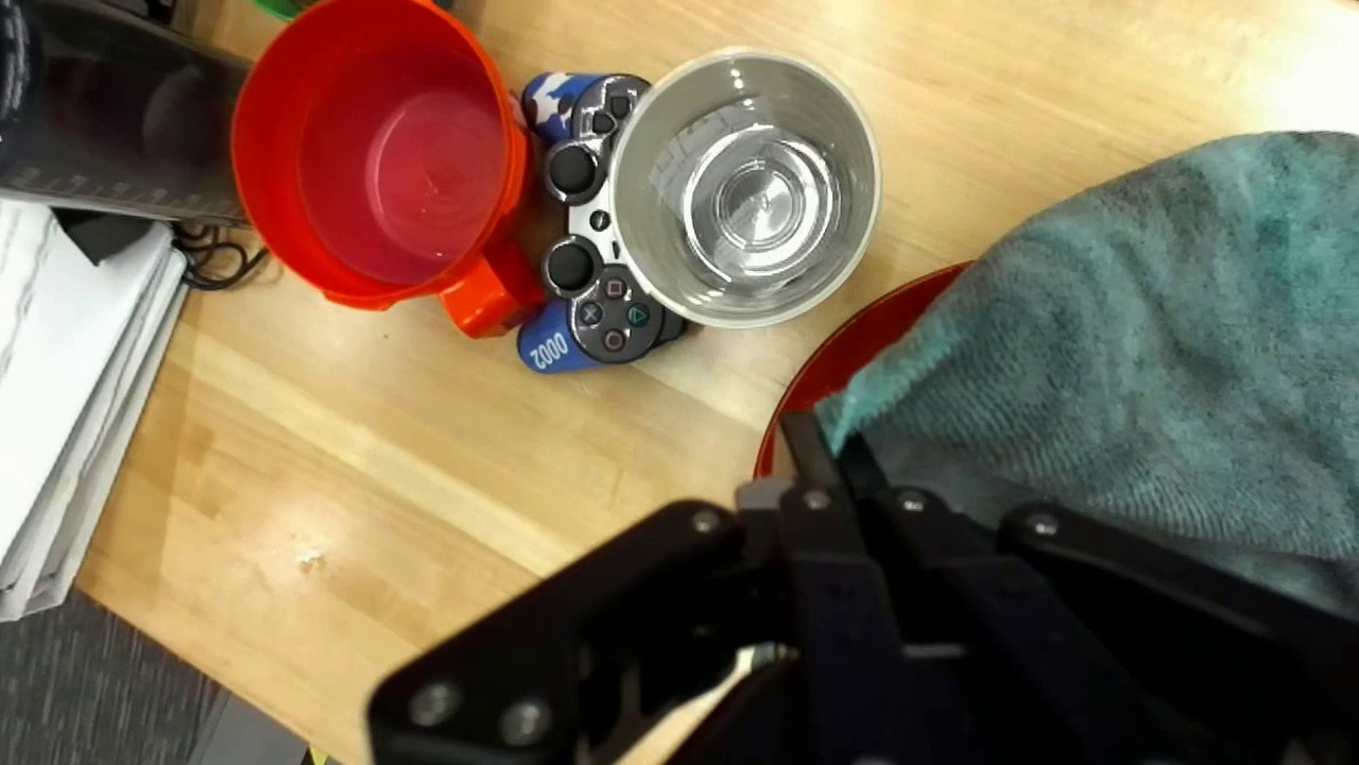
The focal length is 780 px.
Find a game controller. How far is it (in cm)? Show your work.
Position in the image: (597, 327)
Opposite edges: (600, 364), (606, 76)
Size in pixels = √((606 − 600)² + (364 − 76)²) = 288 px
Actual size ≈ 13.4 cm
Depth = focal length × actual size / size in pixels = 780 × 13.4 / 288 = 36.3 cm
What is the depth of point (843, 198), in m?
0.33
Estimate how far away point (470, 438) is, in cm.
43.9
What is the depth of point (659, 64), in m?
0.40
